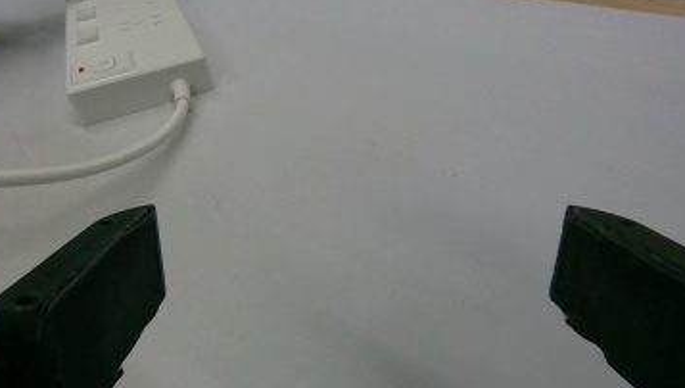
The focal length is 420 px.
In this image, the depth of the power strip seen at <127, 43> is roughly eleven inches.
Pixel <219, 223> lies at roughly eight inches from the camera.
Of pixel <200, 221> and pixel <144, 271>, the more distant from the viewpoint is pixel <200, 221>.
In this image, the depth of pixel <133, 223> is roughly three inches.
